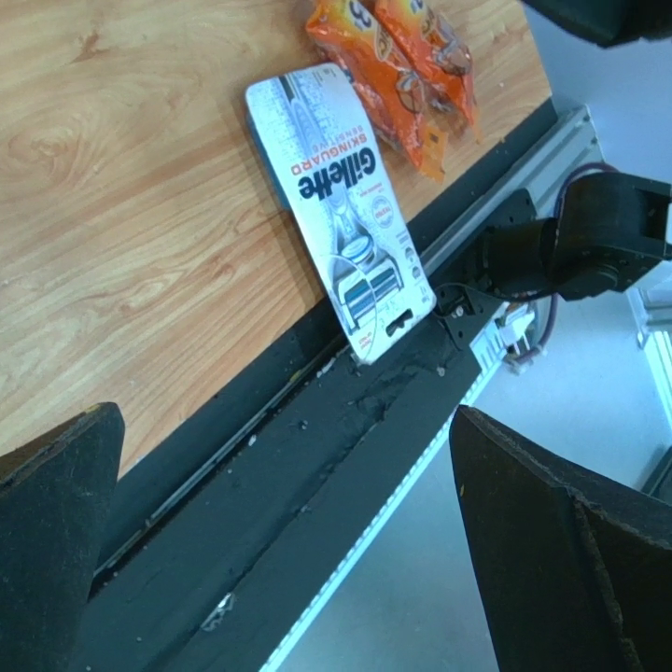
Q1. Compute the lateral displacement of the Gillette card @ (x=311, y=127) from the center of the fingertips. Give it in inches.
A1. right 0.5 inches

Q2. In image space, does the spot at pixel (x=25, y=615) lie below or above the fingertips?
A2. below

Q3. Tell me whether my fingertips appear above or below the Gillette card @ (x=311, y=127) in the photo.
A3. below

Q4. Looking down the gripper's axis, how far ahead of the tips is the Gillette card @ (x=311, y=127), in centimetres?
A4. about 28.9 centimetres

